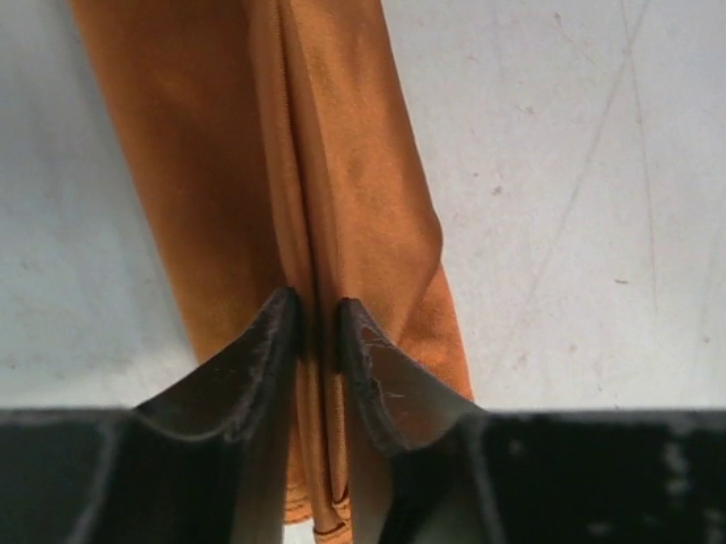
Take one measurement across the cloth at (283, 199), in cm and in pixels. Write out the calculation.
True size: about 8.4 cm
Edge pixels: (159, 249), (415, 147)
Size in the image = sqrt((415 - 159)^2 + (249 - 147)^2) = 276 px
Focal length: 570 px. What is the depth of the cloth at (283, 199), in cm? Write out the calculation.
Depth = focal length * true size / size in the image = 570 * 8.4 / 276 = 17.3 cm
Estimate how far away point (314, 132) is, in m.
0.15
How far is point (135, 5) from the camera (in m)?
0.15
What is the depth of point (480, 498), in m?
0.03
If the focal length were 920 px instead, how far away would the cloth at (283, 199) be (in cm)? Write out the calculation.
Depth = focal length * true size / size in the image = 920 * 8.4 / 276 = 28.0 cm
